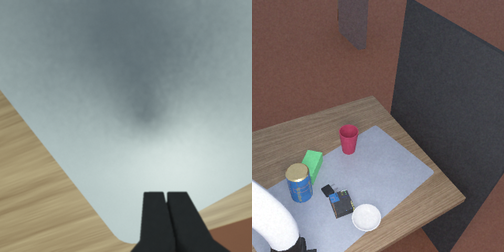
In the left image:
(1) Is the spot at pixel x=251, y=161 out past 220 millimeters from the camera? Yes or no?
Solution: no
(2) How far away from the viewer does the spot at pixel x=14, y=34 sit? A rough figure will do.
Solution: 13 centimeters
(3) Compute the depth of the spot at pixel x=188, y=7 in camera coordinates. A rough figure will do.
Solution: 12 centimeters
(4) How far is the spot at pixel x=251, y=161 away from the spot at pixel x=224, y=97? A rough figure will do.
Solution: 4 centimeters
